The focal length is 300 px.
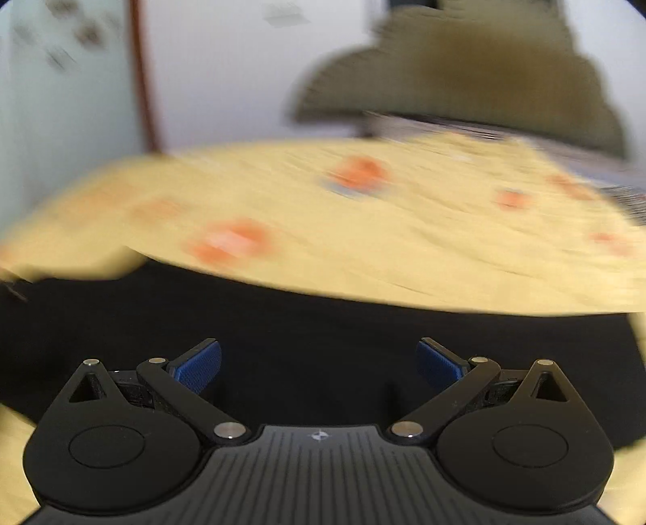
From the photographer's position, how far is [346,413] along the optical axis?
0.555ft

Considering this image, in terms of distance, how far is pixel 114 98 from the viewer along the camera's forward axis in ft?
3.431

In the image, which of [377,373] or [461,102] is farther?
[461,102]

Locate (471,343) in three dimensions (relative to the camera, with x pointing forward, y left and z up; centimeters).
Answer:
(20.5, -11.3, -5.3)

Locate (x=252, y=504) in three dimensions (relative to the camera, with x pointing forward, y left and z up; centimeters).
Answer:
(3.7, 1.1, -3.7)

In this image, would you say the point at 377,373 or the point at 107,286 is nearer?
the point at 377,373

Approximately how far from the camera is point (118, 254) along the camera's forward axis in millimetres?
347

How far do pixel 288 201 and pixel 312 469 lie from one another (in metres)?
0.409

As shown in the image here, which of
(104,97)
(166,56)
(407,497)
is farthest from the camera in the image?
(166,56)

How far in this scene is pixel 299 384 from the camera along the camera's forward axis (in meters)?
0.182

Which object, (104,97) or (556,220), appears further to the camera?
(104,97)

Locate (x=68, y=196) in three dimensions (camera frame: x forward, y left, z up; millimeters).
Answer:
(644, 757, 230)

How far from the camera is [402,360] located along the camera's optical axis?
199mm

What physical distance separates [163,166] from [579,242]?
0.900 metres

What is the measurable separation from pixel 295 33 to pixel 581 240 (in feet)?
4.670

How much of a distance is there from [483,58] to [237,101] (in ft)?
4.095

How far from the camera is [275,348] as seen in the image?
0.196m

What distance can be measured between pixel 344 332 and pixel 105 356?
192 millimetres

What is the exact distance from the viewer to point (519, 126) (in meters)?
1.206

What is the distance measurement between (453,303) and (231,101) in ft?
4.927

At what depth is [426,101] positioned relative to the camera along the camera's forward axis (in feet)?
3.968

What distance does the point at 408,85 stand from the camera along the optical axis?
1.172 metres

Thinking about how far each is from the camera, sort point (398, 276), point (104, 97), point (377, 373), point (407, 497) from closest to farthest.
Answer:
point (407, 497) → point (377, 373) → point (398, 276) → point (104, 97)
